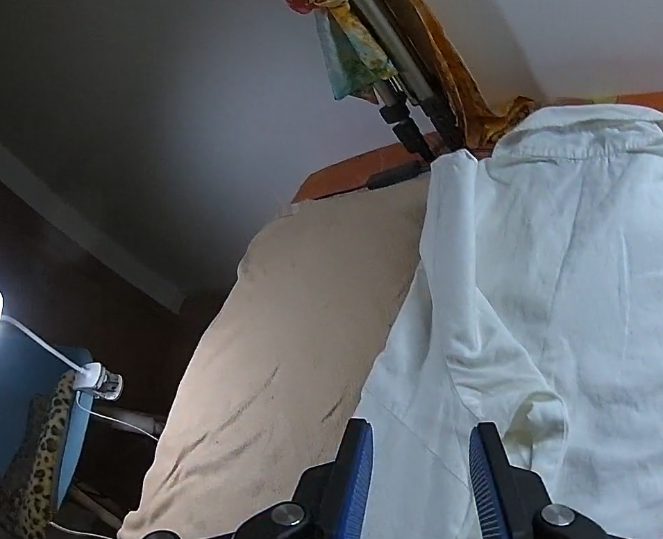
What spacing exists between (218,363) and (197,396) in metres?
0.047

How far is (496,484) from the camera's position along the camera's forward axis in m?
0.076

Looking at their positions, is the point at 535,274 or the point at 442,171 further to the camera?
the point at 442,171

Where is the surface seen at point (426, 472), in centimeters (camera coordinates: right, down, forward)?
(5.0, 11.1, 21.4)

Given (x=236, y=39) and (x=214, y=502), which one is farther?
(x=236, y=39)

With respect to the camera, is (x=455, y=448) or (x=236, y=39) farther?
(x=236, y=39)

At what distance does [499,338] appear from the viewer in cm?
23.8

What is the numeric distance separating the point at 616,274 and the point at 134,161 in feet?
3.201

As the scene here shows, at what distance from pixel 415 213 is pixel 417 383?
0.596 feet

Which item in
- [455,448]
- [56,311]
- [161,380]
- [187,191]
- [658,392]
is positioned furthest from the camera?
[161,380]

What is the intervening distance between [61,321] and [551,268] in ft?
5.060

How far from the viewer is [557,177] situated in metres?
0.286

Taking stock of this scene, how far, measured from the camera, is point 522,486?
73mm

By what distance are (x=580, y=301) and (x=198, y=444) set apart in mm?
382

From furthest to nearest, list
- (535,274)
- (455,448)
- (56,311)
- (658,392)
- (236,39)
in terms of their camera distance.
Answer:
(56,311) → (236,39) → (535,274) → (455,448) → (658,392)

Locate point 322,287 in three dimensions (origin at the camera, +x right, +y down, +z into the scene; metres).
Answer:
(-0.009, 0.017, 0.419)

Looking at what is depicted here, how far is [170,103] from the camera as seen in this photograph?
683 mm

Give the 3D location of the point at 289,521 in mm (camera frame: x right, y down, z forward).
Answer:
(-10, 48, 74)

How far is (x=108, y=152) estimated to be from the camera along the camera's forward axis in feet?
3.024

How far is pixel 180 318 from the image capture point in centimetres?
170.0

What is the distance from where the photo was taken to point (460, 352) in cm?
25.0

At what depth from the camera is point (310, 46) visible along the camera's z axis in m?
0.470

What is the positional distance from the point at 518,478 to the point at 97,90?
3.064ft
